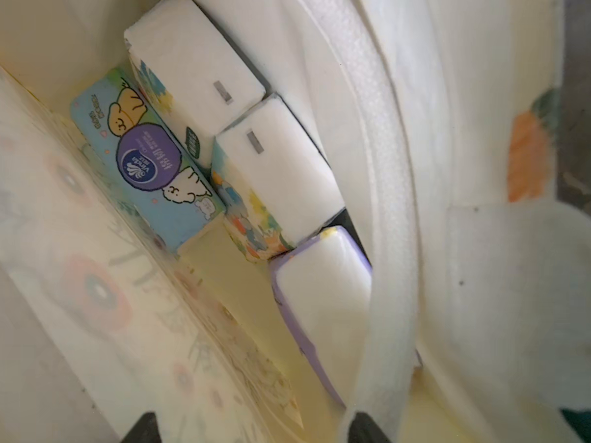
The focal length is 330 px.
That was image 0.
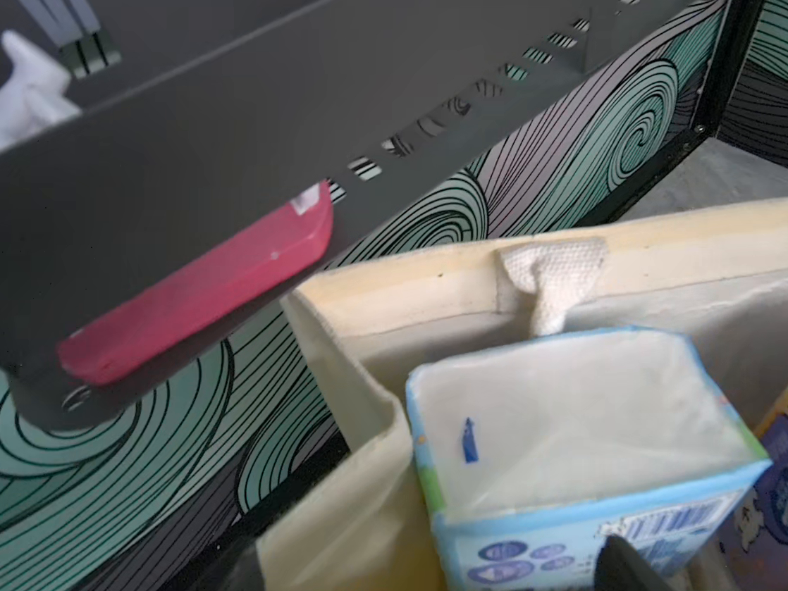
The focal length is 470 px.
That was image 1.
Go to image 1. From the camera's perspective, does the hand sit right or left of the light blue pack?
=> left
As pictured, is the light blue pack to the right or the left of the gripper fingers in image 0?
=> left
